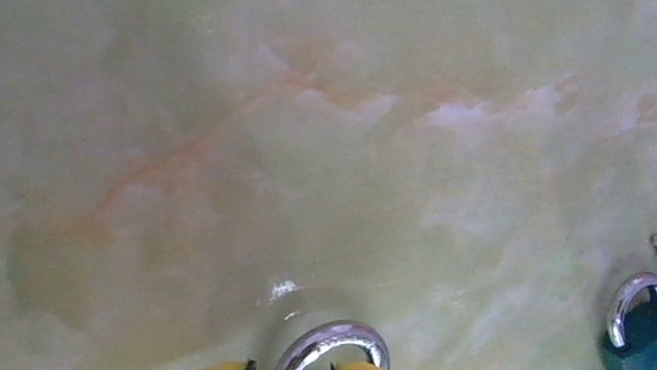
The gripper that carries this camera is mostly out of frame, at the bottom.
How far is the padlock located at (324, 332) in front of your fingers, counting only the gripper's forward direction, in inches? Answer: 0.4 inches.
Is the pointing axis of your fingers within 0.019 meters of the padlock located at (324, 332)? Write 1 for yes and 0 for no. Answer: 1
